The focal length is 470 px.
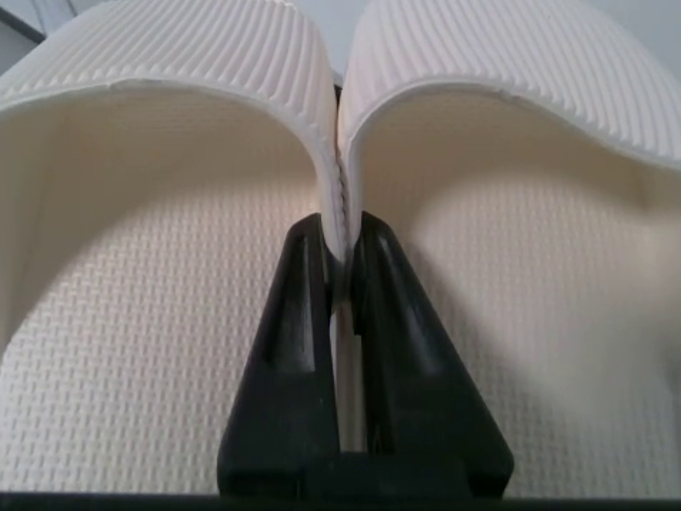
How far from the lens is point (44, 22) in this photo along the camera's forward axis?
0.85 meters

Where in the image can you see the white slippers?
(137, 213)

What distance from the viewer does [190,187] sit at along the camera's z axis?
0.725 feet

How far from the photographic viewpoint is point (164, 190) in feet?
0.74

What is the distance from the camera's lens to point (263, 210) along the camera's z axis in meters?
0.22
